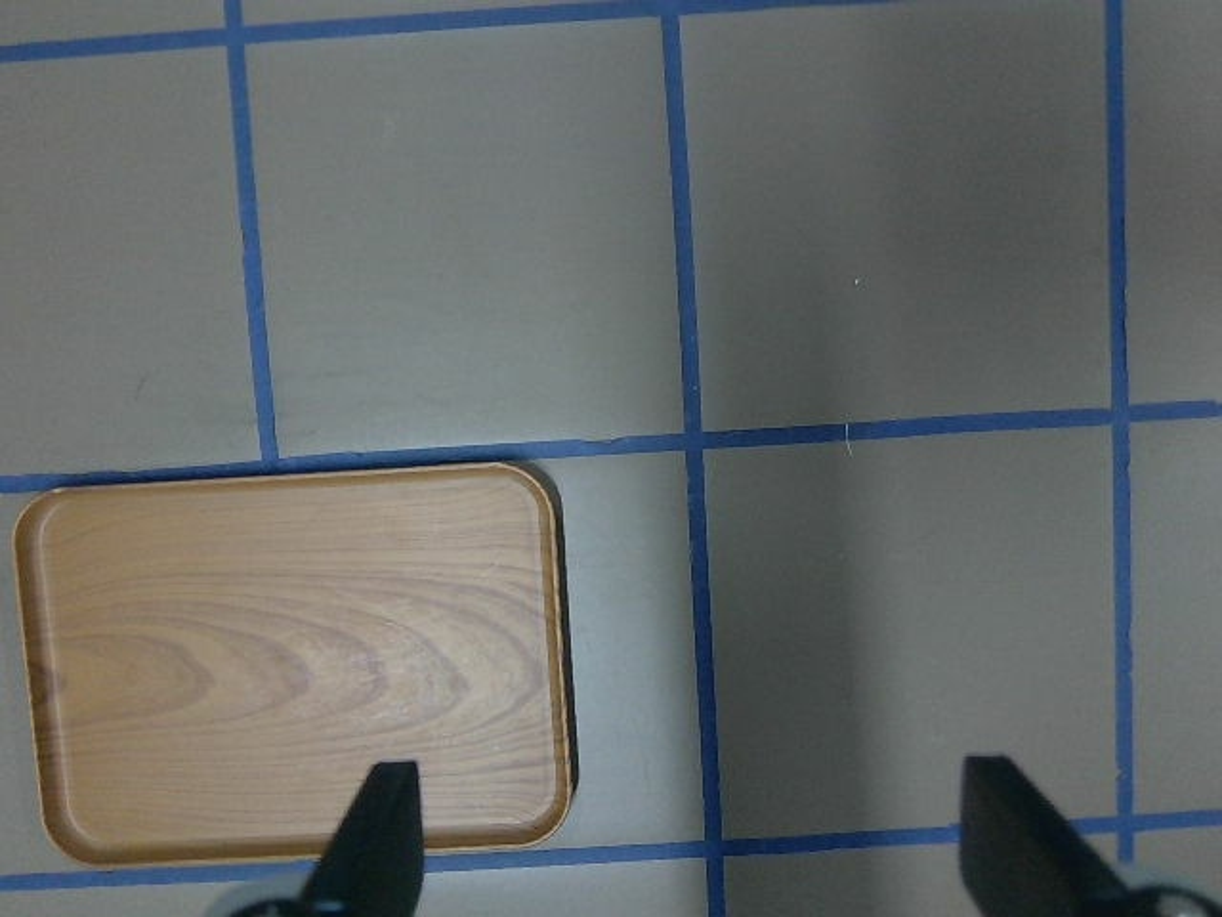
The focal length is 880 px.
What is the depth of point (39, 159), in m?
0.495
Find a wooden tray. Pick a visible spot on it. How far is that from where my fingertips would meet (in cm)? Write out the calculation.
Where the fingertips would meet: pixel (684, 778), depth: about 16.0 cm
Wooden tray: pixel (243, 640), depth: about 51.2 cm
Ahead = object depth - fingertip depth = 51.2 - 16.0 = 35.2 cm
Right of the fingertips: about -23.0 cm
Down from the fingertips: about 4.8 cm
Total distance = sqrt(ahead^2 + right^2 + down^2) = sqrt(35.2^2 + (-23.0)^2 + 4.8^2) = 42.3 cm
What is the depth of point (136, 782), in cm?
51.9
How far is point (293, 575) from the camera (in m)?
0.510
